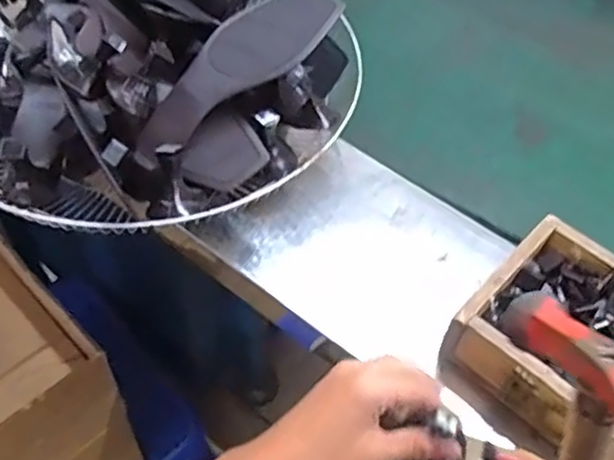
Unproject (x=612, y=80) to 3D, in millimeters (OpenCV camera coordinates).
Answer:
(390, -191, 825)

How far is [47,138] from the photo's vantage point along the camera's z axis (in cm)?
59.4

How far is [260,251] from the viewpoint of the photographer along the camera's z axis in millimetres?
612

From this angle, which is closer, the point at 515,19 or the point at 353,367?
the point at 353,367

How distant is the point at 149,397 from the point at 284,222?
61.3cm

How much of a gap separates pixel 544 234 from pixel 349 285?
178mm

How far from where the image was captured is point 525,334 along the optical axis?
368 millimetres

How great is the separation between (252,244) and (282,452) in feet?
0.811

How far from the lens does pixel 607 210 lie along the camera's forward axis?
27.87 inches

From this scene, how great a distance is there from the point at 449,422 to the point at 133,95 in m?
0.376

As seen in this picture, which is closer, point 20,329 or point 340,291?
point 340,291

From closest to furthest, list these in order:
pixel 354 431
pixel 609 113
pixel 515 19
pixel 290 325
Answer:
pixel 354 431
pixel 609 113
pixel 515 19
pixel 290 325

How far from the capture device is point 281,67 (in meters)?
0.558

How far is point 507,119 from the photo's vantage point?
0.780m

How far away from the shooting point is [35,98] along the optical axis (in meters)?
0.624

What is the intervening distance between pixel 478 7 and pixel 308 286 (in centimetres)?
52.7

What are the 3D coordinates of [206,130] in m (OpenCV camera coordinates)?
(-0.086, -0.085, 0.562)

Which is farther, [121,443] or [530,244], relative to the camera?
[121,443]

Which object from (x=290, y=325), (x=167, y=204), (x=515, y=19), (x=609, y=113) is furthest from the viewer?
(x=290, y=325)

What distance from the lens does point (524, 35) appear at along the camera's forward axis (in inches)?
34.14

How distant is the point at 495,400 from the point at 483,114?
0.370m

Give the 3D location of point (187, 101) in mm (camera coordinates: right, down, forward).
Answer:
(-104, -111, 569)

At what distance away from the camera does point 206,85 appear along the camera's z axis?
0.566 meters
